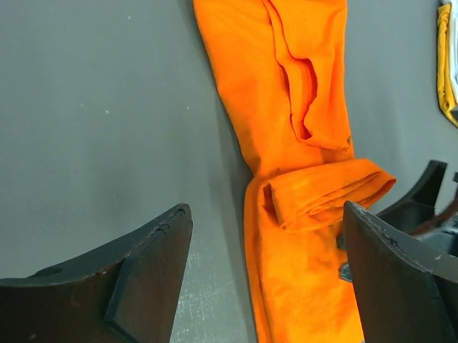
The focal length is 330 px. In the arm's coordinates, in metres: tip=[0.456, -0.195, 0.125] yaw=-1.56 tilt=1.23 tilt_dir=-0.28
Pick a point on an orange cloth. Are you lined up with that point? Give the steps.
Orange cloth: at (271, 21)
Going straight down, the gripper lands at: (174, 226)
Error right in the picture ~ 0.063 m
Error up in the picture ~ 0.179 m
Picture right, in the arm's axes = (cos(yaw), sin(yaw)) = (cos(-1.56), sin(-1.56)) = (0.011, -1.000)
Picture up, in the arm's axes = (-sin(yaw), cos(yaw)) = (1.000, 0.011)
Move = error right * picture right + error up * picture up = 0.063 * (0.011, -1.000) + 0.179 * (1.000, 0.011) = (0.180, -0.061) m
Target = tip + move = (0.456, -0.195) + (0.180, -0.061) = (0.636, -0.256) m
Length of the move = sqrt(0.180**2 + (-0.061)**2) = 0.190 m
Lined up (within 0.02 m)? 0.190 >= 0.02, so no
